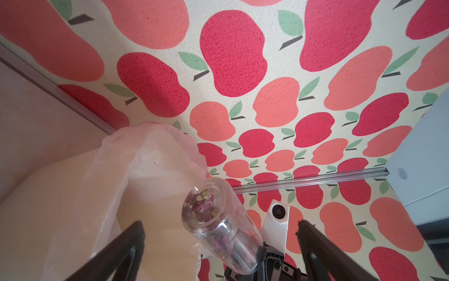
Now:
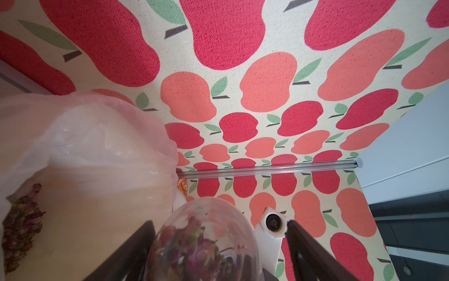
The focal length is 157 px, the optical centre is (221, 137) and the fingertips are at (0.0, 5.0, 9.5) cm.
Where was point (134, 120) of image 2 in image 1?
[179, 139]
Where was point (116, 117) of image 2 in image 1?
[168, 138]
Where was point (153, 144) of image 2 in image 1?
[190, 156]
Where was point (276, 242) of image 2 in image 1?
[281, 227]
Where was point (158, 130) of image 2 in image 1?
[193, 146]
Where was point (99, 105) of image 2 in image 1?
[159, 130]
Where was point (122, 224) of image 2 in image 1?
[168, 222]
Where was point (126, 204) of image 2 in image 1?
[170, 207]
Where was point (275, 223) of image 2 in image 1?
[280, 212]
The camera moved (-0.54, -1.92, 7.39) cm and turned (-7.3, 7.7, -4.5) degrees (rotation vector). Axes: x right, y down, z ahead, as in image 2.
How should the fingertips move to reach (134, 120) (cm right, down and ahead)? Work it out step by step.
In image 1: (179, 139)
Lens distortion: small
Corrected for the turn = (179, 139) rotated by (7.3, -7.7, 4.5) degrees = (156, 114)
Shift in x = 156 - 134 = 22 px
Pixels from centre = 156 - 221 = -65 px
Depth = (focal length · move right - pixels from centre · move ahead) / shift = (157 · (-0.54) - (-65) · 7.39) / 22 = (-84.78 - (-480.35)) / 22 = 395.57 / 22 = 18.0 cm
Right of the camera = (x - centre x) · depth / focal length = (134 - 221) · 18.0 / 157 = -10.0 cm
Down from the camera = (y - centre y) · depth / focal length = (120 - 137) · 18.0 / 157 = -1.9 cm
From the fingertips = (right, down, depth) - fingertips = (-10.0, -1.9, 18.0) - (0.0, 5.0, 9.5) = (-10.0, -6.9, 8.5) cm
Would the fingertips close on that exact spot? no
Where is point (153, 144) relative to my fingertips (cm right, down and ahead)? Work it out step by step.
In image 1: (190, 156)
Lens distortion: small
Corrected for the turn = (190, 156) rotated by (7.3, -7.7, 4.5) degrees = (167, 133)
Shift in x = 167 - 153 = 14 px
Pixels from centre = 167 - 221 = -54 px
Depth = (focal length · move right - pixels from centre · move ahead) / shift = (157 · (-0.54) - (-54) · 7.39) / 14 = (-84.78 - (-399.06)) / 14 = 314.28 / 14 = 22.4 cm
Right of the camera = (x - centre x) · depth / focal length = (153 - 221) · 22.4 / 157 = -9.7 cm
Down from the camera = (y - centre y) · depth / focal length = (144 - 137) · 22.4 / 157 = 1.0 cm
From the fingertips = (right, down, depth) - fingertips = (-9.7, 1.0, 22.4) - (0.0, 5.0, 9.5) = (-9.7, -4.0, 12.9) cm
Would the fingertips close on that exact spot? no
